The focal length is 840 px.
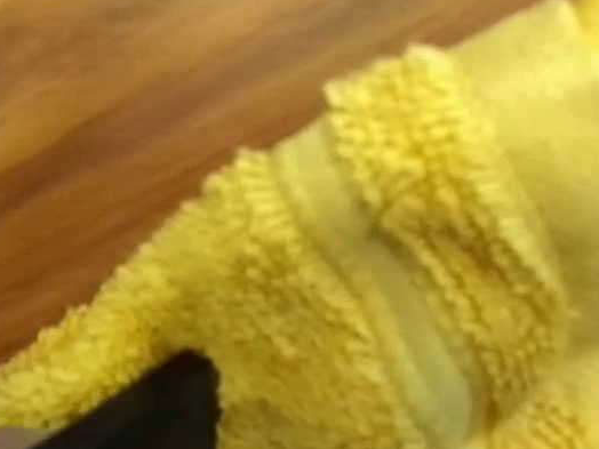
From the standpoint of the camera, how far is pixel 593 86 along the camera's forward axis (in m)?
0.123

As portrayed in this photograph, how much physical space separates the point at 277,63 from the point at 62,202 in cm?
4.2

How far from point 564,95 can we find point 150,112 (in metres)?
0.063

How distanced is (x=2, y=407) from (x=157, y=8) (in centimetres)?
6.6

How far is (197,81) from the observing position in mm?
134

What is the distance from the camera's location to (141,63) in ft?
0.434

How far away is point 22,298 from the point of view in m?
0.137

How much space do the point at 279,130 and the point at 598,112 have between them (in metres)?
0.048

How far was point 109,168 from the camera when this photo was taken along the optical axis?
13.5 centimetres

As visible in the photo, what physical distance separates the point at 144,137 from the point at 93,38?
0.69 inches

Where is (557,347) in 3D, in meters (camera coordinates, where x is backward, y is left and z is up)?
(-0.139, -0.042, -0.020)

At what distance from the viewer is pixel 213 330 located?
133 mm

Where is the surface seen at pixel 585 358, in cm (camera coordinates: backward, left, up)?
(-14.0, -4.6, -2.2)

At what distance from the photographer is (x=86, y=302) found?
13.9 centimetres

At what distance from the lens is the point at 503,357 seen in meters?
0.133

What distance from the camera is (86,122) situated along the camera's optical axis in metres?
0.133

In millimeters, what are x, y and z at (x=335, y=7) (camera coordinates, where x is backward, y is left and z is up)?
(-135, -6, 35)

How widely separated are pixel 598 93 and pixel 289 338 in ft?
0.191
